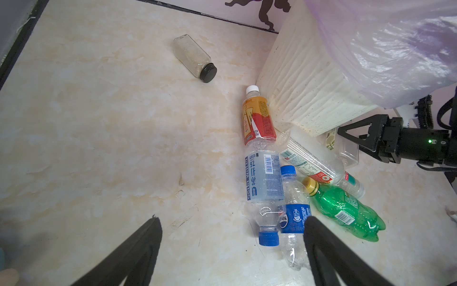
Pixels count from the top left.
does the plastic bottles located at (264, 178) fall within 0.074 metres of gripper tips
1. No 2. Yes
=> 1. No
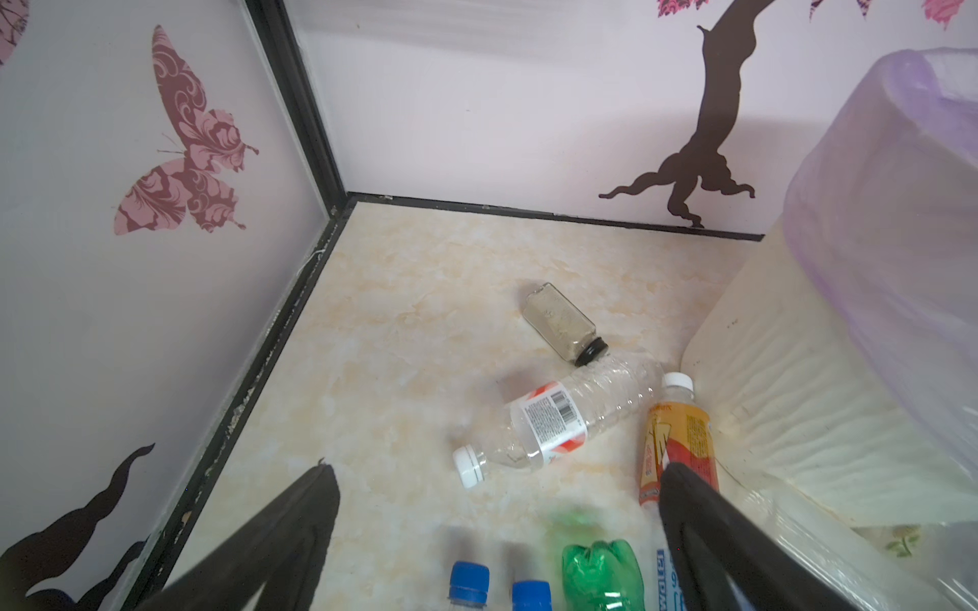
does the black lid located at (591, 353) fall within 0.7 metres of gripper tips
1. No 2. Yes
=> 2. Yes
